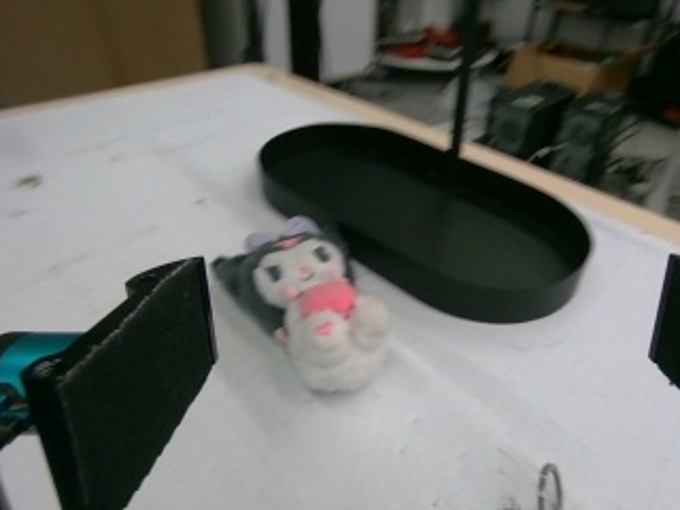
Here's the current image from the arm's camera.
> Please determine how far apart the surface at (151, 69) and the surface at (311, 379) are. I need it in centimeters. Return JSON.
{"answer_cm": 202.5}
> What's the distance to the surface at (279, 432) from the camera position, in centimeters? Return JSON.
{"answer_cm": 22.9}
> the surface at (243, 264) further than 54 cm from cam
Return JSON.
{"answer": false}
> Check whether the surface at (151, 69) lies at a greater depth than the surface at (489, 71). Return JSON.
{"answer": false}
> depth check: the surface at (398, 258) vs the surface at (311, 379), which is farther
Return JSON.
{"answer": "surface at (398, 258)"}
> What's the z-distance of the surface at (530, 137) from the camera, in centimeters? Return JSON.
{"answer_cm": 155.1}
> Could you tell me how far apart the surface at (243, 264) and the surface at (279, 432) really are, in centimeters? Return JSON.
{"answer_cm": 9.7}
